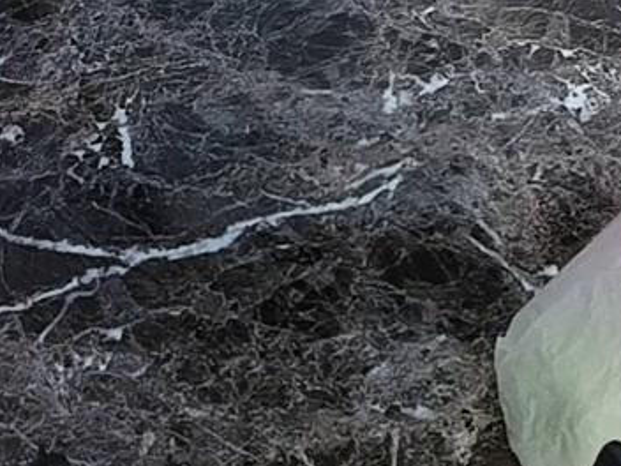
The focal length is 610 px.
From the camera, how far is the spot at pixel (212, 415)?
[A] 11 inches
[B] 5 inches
A
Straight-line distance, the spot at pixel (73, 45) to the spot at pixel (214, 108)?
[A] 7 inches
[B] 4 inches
B
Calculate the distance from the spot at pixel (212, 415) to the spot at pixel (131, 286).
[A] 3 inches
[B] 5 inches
A
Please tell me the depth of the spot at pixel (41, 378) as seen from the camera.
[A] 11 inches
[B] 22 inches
A
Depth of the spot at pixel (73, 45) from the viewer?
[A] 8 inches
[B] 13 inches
B
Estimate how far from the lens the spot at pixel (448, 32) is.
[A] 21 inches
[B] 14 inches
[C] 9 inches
B
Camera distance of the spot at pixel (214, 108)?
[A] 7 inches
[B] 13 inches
B
